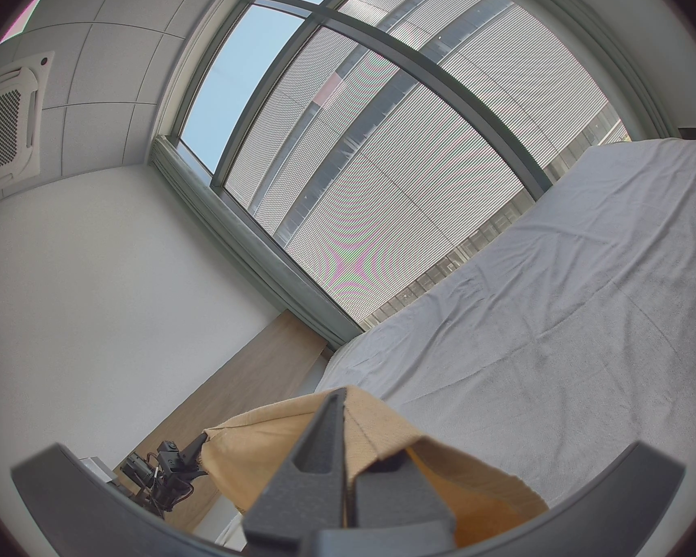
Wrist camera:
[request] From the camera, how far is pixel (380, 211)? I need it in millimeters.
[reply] Estimated at 1176 millimeters.
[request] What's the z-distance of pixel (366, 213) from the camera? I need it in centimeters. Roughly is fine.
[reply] Depth: 121 centimeters.
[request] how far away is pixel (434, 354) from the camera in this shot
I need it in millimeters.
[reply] It's 611 millimeters away.
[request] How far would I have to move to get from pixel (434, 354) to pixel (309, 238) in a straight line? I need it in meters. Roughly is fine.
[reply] My estimate is 1.09 meters.
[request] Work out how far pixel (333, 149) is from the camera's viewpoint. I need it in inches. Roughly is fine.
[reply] Maybe 45 inches.
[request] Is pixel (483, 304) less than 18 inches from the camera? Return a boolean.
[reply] false
